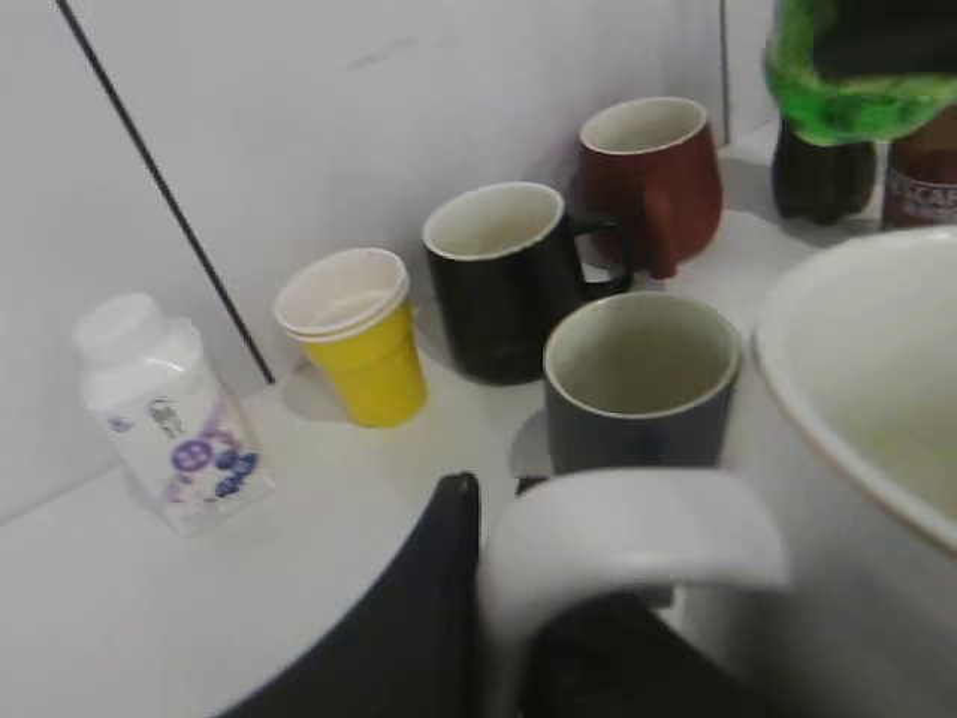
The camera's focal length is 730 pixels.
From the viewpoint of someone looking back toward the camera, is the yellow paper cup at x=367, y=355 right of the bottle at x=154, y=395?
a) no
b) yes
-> a
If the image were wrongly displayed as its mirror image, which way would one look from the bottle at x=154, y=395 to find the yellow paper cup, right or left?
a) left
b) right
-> a
